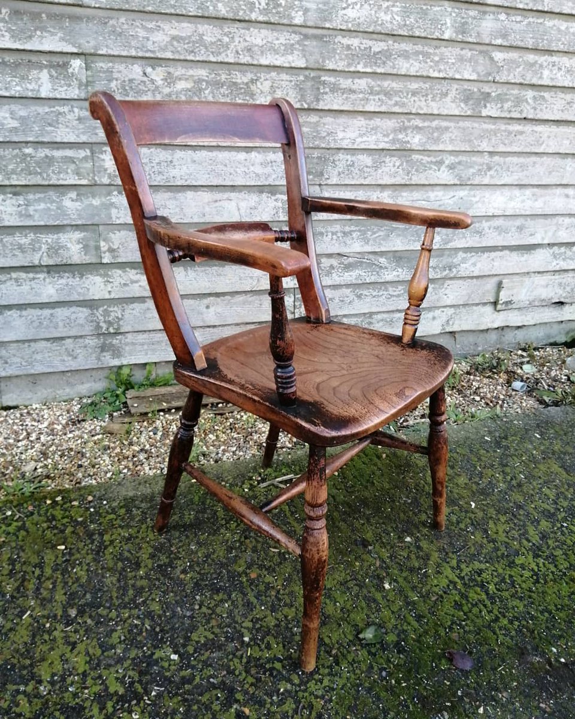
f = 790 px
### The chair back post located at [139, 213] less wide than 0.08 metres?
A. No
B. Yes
B

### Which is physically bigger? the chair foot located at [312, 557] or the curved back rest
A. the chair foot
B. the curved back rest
B

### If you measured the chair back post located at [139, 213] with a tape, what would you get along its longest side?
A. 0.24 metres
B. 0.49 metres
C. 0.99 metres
B

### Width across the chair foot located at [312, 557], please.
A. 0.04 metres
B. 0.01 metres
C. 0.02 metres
A

